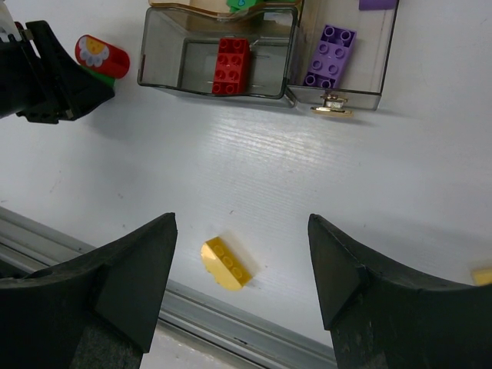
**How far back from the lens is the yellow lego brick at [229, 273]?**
Maybe 32.3 centimeters.

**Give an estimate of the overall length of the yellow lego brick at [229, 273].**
Probably 6.2 centimeters.

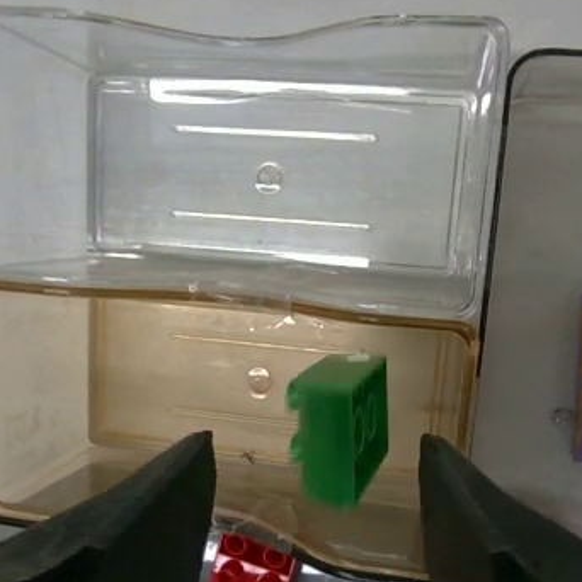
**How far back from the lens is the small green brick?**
Maybe 17.2 centimeters.

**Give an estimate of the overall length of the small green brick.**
Probably 4.4 centimeters.

